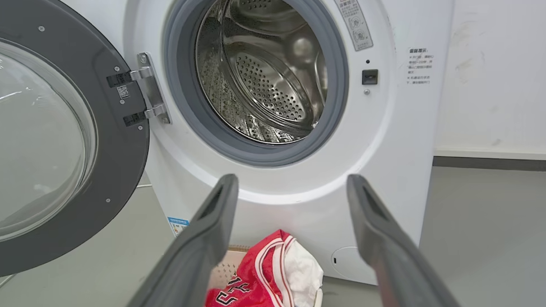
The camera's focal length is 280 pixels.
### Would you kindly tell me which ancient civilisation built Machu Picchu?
The Inca

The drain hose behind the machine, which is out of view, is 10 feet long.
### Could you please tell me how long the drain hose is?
10 feet

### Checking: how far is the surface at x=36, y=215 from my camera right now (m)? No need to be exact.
0.47

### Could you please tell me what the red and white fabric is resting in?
A light-coloured basket

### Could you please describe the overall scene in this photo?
A white front-loading washing machine stands open, showing an empty-looking metal drum. Below it, a red and white piece of clothing rests in a light-coloured basket on a grey floor. Two dark gripper fingers reach into the view from the bottom.

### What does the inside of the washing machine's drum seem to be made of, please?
Shiny metal

